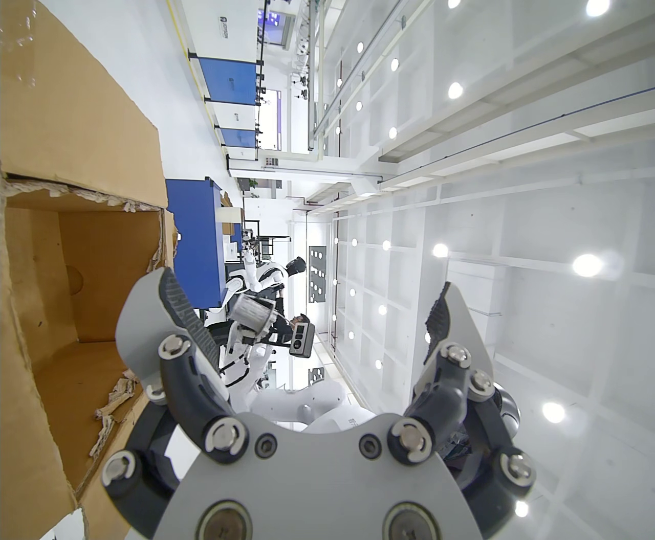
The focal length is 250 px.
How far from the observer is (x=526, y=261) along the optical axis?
513.6cm

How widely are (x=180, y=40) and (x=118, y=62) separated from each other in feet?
6.10

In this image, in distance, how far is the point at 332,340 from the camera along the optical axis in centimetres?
1069.5

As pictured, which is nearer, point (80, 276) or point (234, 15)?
point (80, 276)

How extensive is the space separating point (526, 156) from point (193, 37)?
6095 millimetres

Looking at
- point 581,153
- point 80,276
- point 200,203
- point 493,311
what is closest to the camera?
point 80,276

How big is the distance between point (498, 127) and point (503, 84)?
927 mm

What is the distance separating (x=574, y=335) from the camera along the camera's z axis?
170.44 inches

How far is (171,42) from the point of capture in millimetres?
2570

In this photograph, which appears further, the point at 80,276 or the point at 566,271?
the point at 566,271

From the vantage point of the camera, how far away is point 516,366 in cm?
532.1

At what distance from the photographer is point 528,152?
4.51m

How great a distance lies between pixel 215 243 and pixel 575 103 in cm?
637.1

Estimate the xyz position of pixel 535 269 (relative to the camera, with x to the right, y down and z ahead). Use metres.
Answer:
(4.596, -0.154, 5.007)

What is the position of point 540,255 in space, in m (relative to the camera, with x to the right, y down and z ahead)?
(4.626, -0.428, 4.894)

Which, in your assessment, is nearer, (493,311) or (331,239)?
(493,311)

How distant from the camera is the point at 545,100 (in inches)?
167.02

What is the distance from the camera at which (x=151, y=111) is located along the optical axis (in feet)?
7.34

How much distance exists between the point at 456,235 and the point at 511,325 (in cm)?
263.5

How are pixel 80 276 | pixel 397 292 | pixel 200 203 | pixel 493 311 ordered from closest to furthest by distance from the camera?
1. pixel 80 276
2. pixel 200 203
3. pixel 493 311
4. pixel 397 292

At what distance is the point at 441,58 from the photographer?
17.160 ft

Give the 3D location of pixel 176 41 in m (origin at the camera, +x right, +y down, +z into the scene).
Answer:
(-1.713, -2.839, 2.728)

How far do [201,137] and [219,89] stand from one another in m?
0.82
